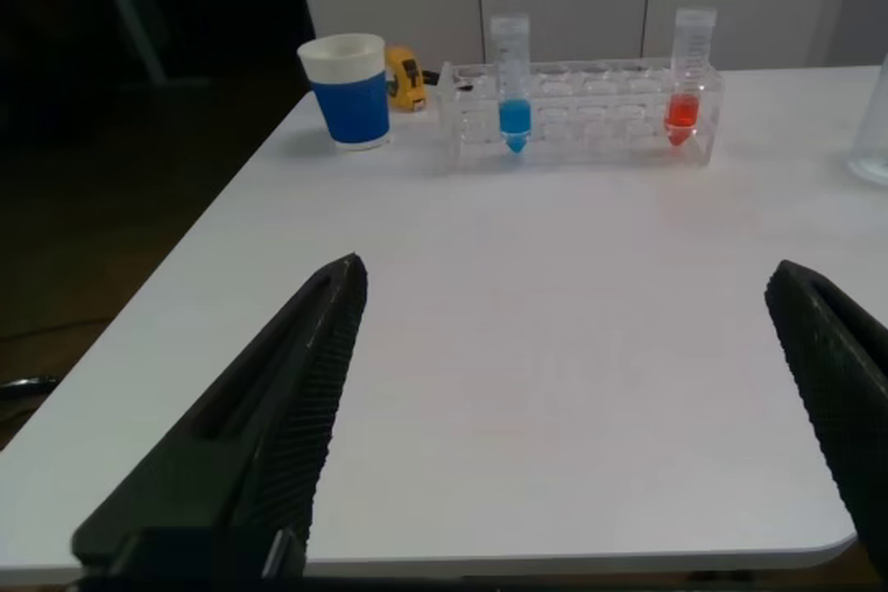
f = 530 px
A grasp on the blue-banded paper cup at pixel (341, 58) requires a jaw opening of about 6 centimeters.
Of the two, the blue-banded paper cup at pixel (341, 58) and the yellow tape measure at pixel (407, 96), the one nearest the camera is the blue-banded paper cup.
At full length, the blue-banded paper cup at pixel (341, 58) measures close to 11 centimeters.
